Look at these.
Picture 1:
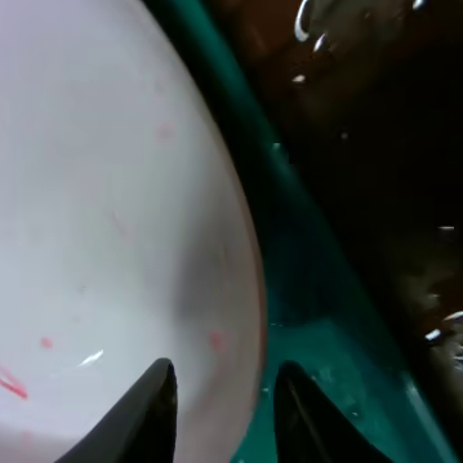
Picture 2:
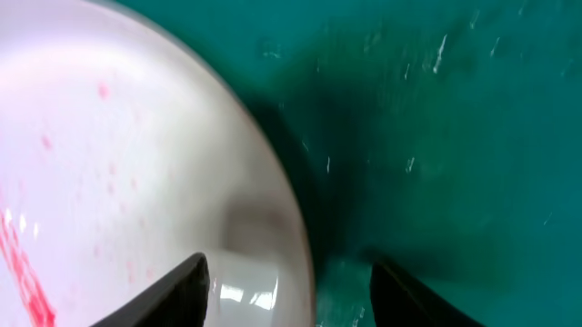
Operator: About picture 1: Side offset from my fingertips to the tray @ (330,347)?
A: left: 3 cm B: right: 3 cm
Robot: B: right: 3 cm
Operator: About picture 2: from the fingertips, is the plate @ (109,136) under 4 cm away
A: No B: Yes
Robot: A: No
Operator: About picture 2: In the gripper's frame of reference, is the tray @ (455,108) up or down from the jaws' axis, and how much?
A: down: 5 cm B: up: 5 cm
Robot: B: up: 5 cm
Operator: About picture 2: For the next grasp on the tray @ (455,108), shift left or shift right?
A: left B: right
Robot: B: right
